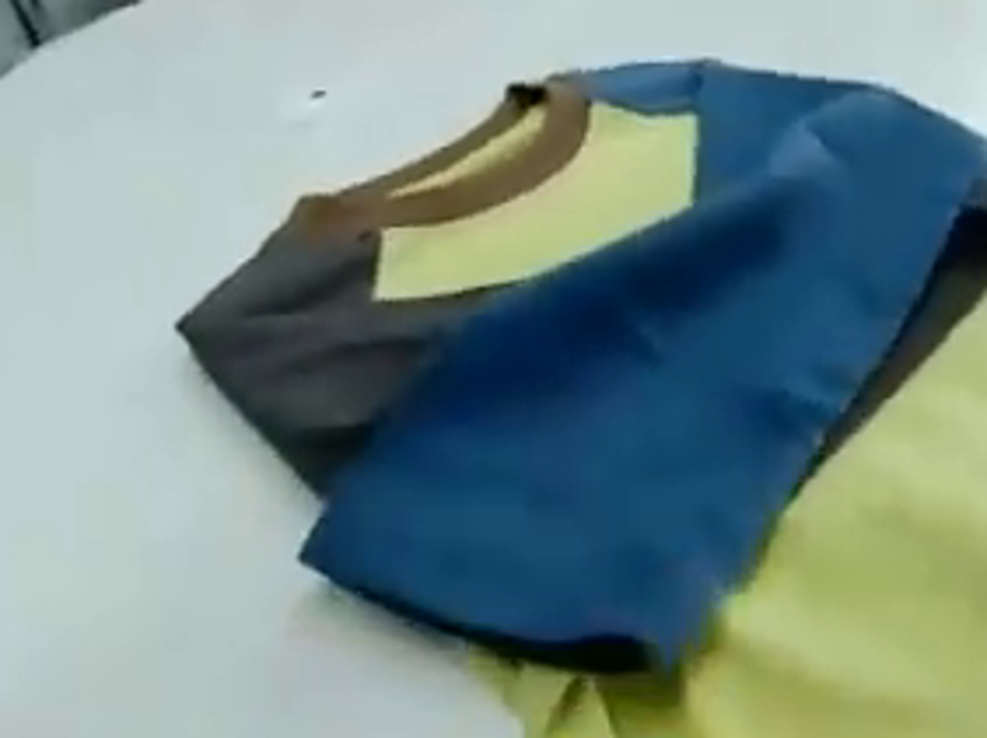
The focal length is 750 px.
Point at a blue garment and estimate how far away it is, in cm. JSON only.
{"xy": [582, 473], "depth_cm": 17.2}
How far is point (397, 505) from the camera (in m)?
0.169
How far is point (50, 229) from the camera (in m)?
0.311
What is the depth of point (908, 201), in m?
0.230
